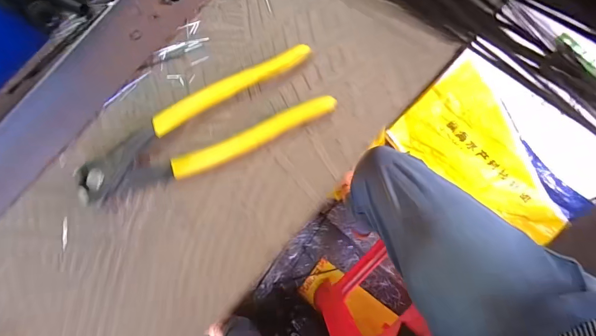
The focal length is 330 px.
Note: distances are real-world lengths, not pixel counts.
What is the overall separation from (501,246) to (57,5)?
49.8cm

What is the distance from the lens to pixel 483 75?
0.963m

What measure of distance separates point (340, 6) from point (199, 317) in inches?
8.50

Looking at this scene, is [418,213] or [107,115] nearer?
[107,115]

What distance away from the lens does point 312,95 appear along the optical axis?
0.208m

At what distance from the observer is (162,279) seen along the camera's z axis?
8.37 inches

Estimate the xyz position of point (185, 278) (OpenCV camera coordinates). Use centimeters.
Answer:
(-7.3, 7.1, 20.9)

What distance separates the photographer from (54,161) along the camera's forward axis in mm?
224

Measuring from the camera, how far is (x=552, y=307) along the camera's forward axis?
1.172ft

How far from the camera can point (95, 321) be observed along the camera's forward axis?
21.6 centimetres

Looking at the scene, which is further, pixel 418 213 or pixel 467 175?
pixel 467 175

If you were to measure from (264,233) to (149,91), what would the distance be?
0.419ft

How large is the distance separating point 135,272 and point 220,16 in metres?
0.183

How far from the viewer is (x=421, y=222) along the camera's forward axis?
451 mm

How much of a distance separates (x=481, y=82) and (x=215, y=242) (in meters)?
0.970

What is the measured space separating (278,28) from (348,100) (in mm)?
68

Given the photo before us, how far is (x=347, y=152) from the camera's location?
0.201 meters

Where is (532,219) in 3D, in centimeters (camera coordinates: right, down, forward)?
(62.7, 13.8, 93.1)

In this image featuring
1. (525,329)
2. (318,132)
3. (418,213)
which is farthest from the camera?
(418,213)

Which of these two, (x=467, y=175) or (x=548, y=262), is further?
(x=467, y=175)

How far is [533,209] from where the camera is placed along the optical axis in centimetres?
93.4

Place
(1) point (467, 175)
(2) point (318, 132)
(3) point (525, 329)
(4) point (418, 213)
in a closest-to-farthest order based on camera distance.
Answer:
(2) point (318, 132), (3) point (525, 329), (4) point (418, 213), (1) point (467, 175)

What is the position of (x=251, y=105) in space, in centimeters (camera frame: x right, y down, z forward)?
(-3.1, -4.1, 21.2)
